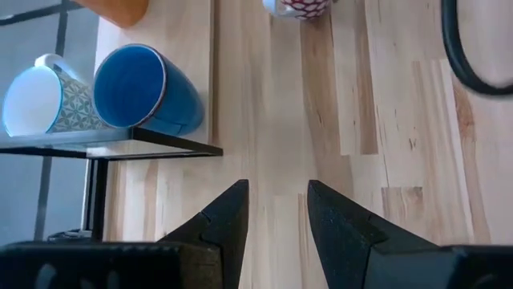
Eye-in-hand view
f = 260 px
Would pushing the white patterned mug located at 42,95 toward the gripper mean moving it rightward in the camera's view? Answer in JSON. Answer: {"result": "yes"}
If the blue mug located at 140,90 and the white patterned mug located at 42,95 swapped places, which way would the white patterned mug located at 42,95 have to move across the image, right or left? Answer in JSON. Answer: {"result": "right"}
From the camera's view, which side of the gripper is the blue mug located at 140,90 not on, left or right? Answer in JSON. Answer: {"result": "right"}
